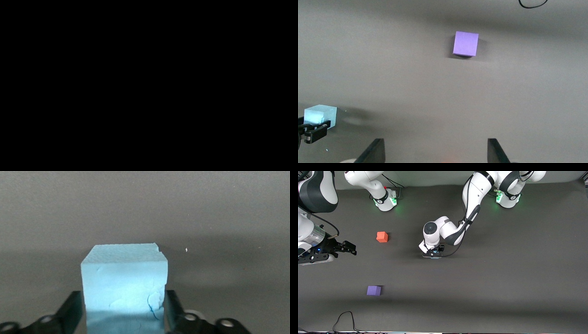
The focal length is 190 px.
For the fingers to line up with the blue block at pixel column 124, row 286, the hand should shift 0.2 cm right.
